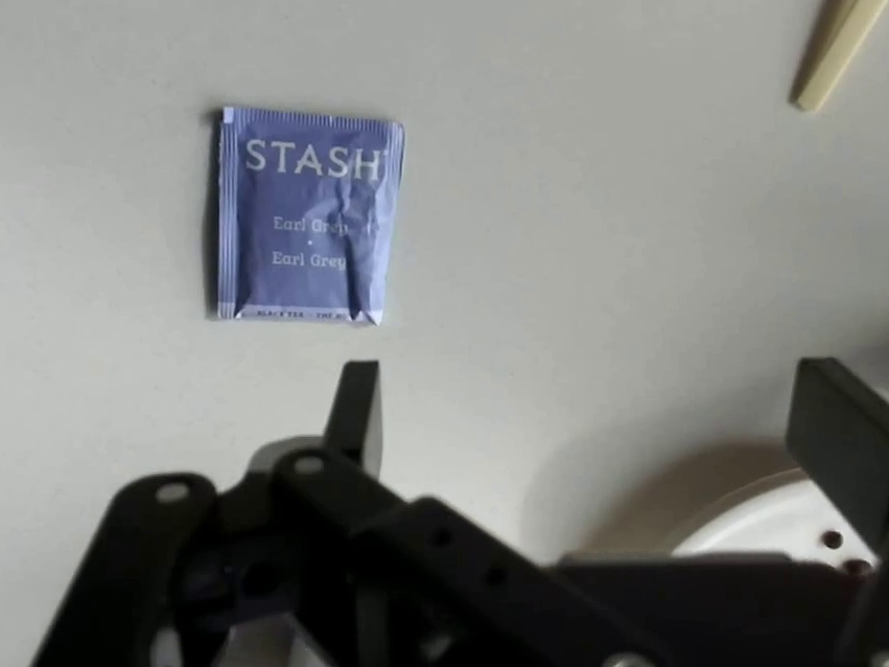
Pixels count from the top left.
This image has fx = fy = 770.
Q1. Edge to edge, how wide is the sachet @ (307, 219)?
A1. ~6.5 centimetres

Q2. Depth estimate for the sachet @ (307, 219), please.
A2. ~28.1 centimetres

